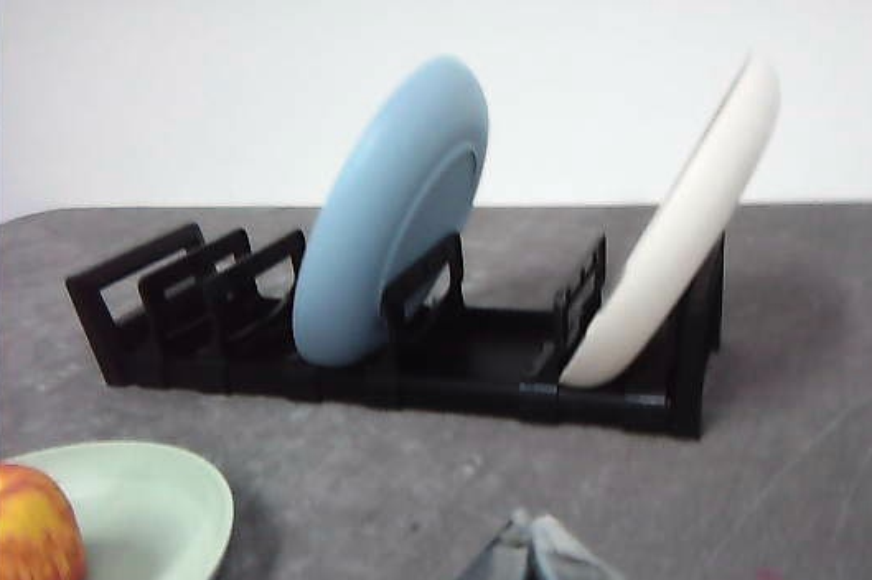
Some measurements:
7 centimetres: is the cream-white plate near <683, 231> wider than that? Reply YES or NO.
NO

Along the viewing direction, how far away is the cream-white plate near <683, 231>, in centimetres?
From the lens, the cream-white plate near <683, 231> is about 32.4 centimetres away.

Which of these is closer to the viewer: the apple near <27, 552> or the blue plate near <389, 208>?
Comparing the apple near <27, 552> and the blue plate near <389, 208>, the smaller distance from the camera belongs to the apple.

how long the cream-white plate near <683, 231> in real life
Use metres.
The longest side of the cream-white plate near <683, 231> is approximately 0.171 metres.

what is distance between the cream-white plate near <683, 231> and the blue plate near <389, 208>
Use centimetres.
A straight line from the cream-white plate near <683, 231> to the blue plate near <389, 208> would be 14.7 centimetres long.

